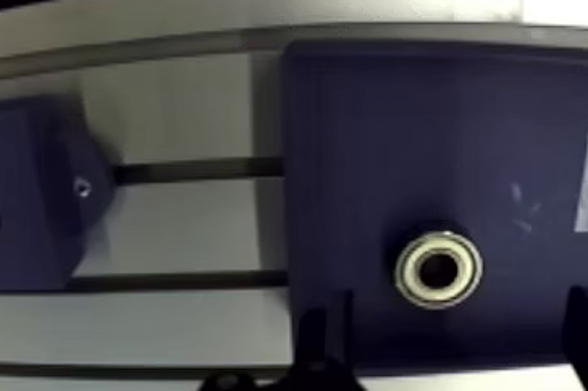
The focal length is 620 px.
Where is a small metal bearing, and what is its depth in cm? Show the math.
Position in the image: (438, 265)
Edges: (408, 300), (468, 239)
Span in pixels = √((468 - 408)² + (300 - 239)²) = 86 px
Real span ≈ 3.4 cm
Depth = focal length × real span / span in pixels = 620 × 3.4 / 86 = 24.5 cm
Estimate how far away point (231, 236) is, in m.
0.251
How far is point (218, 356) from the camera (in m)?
0.278
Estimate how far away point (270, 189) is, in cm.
24.2
